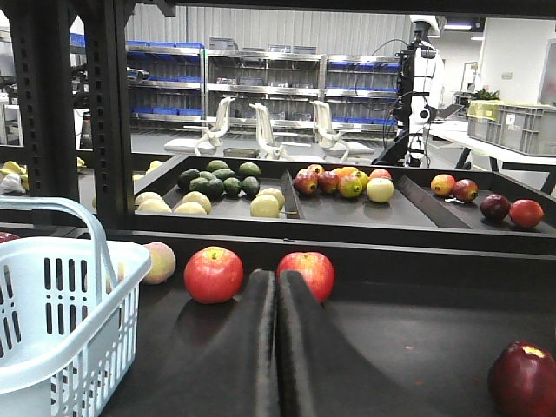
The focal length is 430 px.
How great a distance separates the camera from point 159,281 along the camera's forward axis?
765 millimetres

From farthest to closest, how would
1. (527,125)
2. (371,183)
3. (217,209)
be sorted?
(527,125) → (371,183) → (217,209)

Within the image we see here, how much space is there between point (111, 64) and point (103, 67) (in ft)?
0.05

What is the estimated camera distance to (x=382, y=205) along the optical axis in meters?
1.33

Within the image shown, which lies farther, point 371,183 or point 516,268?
point 371,183

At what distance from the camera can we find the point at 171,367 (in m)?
0.56

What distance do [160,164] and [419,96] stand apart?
138.5 centimetres

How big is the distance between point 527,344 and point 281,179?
44.69 inches

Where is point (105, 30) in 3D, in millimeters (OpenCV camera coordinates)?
(-300, -292, 765)

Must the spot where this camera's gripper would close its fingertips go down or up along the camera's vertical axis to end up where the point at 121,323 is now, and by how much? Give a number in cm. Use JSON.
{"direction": "down", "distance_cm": 11.5}

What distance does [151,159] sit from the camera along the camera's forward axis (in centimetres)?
163.0

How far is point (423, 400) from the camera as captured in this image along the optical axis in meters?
0.52

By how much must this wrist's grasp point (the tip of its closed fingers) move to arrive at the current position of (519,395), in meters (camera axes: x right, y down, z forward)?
(0.264, 0.186, 0.349)

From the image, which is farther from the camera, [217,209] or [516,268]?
[217,209]

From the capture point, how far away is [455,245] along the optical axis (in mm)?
909

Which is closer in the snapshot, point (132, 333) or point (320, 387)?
point (320, 387)

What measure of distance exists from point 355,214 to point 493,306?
0.52 meters

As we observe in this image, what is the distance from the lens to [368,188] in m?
1.35

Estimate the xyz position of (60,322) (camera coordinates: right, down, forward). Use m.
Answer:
(-0.289, 0.170, 0.585)

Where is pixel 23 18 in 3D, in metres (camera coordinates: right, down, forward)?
(-0.447, -0.315, 0.768)

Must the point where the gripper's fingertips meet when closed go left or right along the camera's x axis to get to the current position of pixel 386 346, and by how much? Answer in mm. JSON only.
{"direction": "right", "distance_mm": 159}

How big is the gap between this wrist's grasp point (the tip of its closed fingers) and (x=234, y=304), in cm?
62.1

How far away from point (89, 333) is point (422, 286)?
62.3 cm

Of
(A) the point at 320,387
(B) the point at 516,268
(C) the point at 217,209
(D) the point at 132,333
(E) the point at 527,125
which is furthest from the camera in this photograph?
(E) the point at 527,125

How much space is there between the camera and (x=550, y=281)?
2.635ft

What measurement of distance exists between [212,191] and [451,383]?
0.89 m

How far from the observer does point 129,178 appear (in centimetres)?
89.5
